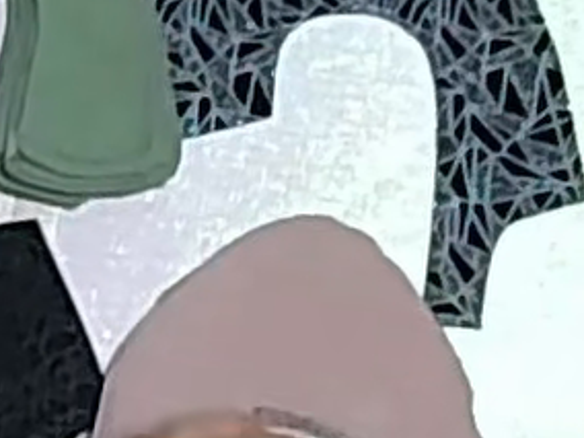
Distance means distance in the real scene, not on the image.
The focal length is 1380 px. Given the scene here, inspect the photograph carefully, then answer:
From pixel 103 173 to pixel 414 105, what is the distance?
135 mm

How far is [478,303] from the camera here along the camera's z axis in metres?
0.553

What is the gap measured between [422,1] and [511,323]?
146mm

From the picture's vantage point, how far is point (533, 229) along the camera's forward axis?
56.3 cm

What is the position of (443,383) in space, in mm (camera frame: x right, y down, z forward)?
(59, 64, 540)

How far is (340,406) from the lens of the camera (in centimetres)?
53.8

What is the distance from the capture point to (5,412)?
534 millimetres

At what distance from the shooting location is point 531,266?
55.7 centimetres

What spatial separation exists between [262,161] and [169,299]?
0.235ft

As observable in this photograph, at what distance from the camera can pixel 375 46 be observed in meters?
0.590

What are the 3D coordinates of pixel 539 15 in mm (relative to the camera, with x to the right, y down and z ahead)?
(107, -88, 594)

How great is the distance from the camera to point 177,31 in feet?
1.924

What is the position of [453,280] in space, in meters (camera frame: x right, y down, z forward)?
(0.065, 0.025, 0.556)

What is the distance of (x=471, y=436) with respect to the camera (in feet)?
1.745

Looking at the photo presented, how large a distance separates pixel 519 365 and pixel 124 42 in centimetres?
20.5

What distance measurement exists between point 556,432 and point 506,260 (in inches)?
2.83

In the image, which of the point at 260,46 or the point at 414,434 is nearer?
the point at 414,434

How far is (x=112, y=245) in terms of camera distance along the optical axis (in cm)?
56.1

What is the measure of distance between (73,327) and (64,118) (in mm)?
83
